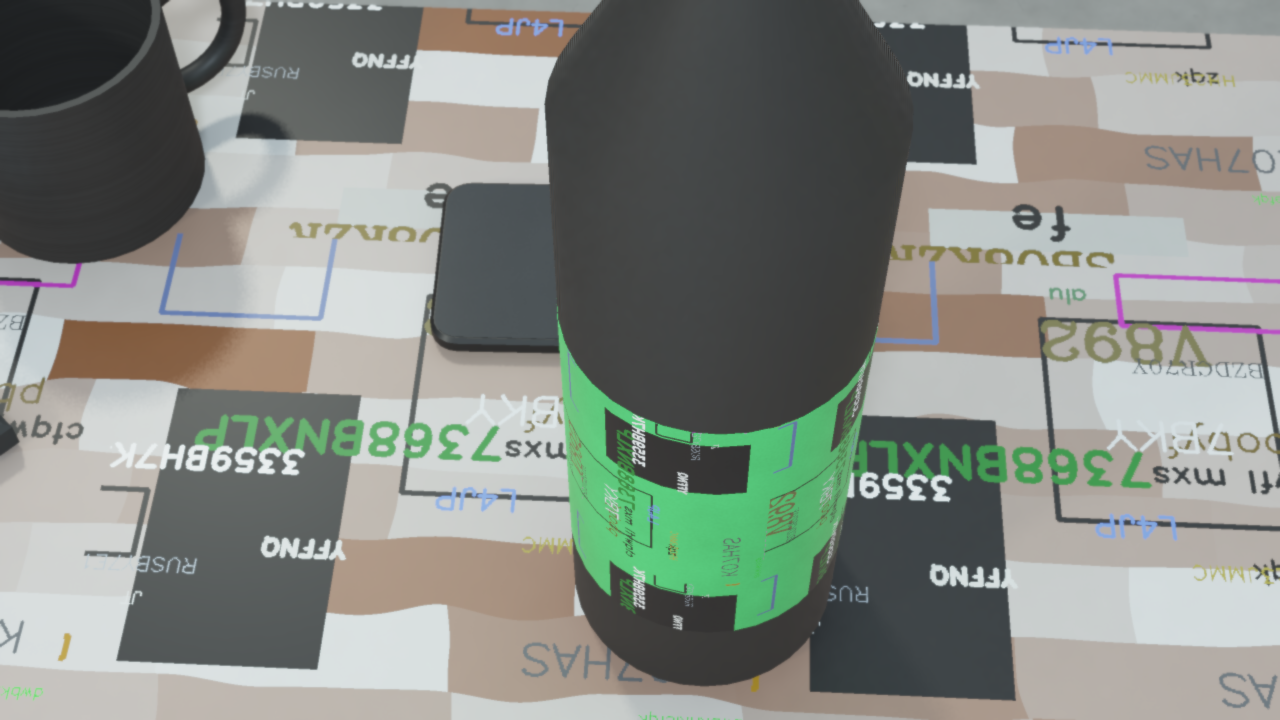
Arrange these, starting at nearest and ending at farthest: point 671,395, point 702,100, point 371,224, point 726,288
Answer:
point 702,100 → point 726,288 → point 671,395 → point 371,224

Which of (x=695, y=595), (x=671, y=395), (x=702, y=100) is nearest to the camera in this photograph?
(x=702, y=100)

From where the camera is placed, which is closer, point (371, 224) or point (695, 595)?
point (695, 595)

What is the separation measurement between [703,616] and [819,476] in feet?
0.239

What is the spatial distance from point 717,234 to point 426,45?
1.270ft

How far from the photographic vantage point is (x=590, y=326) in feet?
1.530

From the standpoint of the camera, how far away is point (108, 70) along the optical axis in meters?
0.742

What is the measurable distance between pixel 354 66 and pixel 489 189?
95 millimetres

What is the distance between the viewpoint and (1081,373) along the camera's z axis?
2.221 ft

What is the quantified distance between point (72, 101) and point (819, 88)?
337 millimetres

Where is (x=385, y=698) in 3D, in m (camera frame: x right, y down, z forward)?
(-0.083, 0.111, 0.604)

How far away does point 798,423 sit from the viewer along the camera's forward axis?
484 millimetres

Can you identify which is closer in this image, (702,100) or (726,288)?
(702,100)

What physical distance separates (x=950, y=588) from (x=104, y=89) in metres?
0.340

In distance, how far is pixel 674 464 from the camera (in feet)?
1.622

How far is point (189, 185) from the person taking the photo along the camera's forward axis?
2.349 feet

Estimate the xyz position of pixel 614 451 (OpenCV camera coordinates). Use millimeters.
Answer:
(-7, 25, 505)

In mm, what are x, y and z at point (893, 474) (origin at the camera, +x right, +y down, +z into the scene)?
(90, 40, 653)

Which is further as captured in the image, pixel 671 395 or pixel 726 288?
pixel 671 395

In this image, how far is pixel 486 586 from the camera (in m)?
0.628

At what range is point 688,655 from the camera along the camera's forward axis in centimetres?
58.8

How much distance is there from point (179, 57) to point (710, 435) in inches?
15.15

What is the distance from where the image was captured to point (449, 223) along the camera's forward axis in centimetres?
70.7
